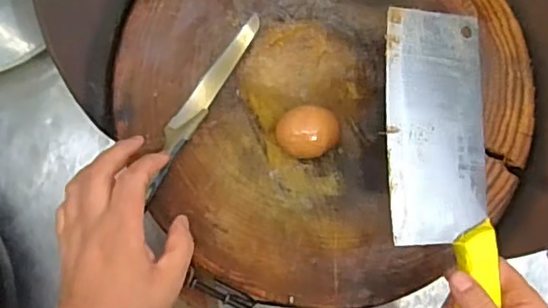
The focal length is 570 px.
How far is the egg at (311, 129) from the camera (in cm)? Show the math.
Opposite edges: (274, 133), (340, 132)
Actual size ≈ 5.5 cm
Size in the image = √((340 - 274)² + (133 - 132)²) = 66 px
Distance from the camera = focal length · actual size / size in the image = 570 · 5.5 / 66 = 47.5 cm
